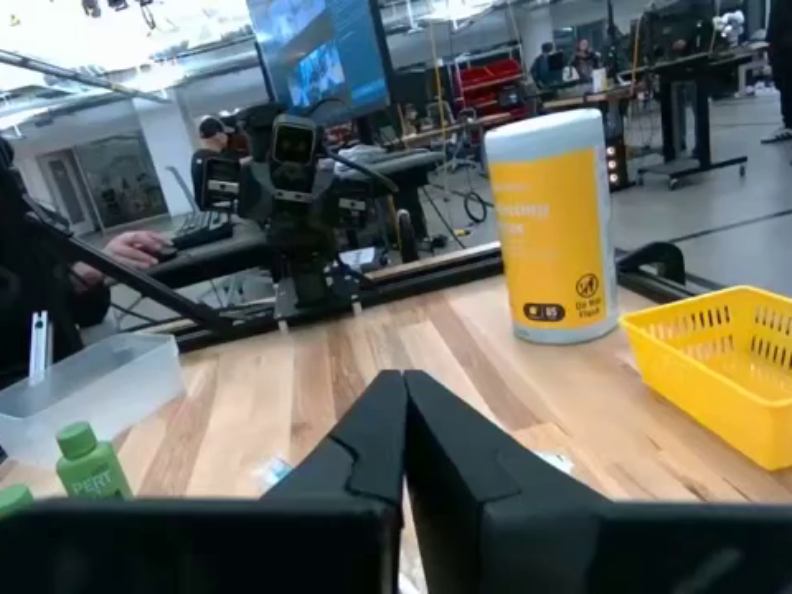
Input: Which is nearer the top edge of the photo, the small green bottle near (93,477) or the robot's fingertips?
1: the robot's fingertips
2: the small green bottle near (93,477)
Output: 1: the robot's fingertips
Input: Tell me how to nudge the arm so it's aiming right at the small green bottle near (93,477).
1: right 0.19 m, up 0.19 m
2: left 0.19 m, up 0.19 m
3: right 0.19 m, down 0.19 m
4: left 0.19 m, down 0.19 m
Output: 4: left 0.19 m, down 0.19 m
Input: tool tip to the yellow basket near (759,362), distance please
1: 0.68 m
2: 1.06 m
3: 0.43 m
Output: 3: 0.43 m
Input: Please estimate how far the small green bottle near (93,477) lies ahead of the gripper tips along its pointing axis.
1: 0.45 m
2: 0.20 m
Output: 2: 0.20 m
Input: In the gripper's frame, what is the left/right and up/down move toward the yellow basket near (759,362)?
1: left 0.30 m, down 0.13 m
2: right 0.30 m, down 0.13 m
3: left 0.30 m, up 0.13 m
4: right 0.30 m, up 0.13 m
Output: 2: right 0.30 m, down 0.13 m
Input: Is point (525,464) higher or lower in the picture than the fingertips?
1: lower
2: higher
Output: 1: lower
